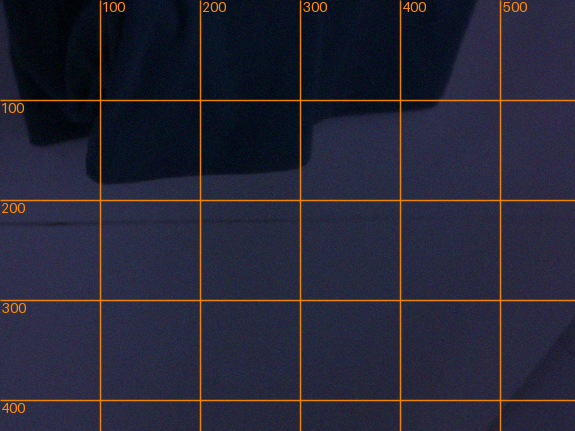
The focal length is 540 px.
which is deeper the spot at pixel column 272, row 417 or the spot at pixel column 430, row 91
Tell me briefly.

The spot at pixel column 272, row 417 is further away.

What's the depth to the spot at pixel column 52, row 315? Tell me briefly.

Around 0.366 metres.

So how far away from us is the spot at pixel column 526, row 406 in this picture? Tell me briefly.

Depth: 0.823 metres.

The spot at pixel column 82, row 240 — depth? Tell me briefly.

The depth is 0.338 metres.

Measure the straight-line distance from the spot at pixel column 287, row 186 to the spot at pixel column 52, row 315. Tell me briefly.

I'd say 0.180 metres.

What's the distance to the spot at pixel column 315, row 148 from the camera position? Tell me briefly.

Maybe 0.372 metres.

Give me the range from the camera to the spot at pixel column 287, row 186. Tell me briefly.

Roughly 0.382 metres.

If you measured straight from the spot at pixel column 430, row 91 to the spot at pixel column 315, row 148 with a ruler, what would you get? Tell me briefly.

Straight line: 0.082 metres.

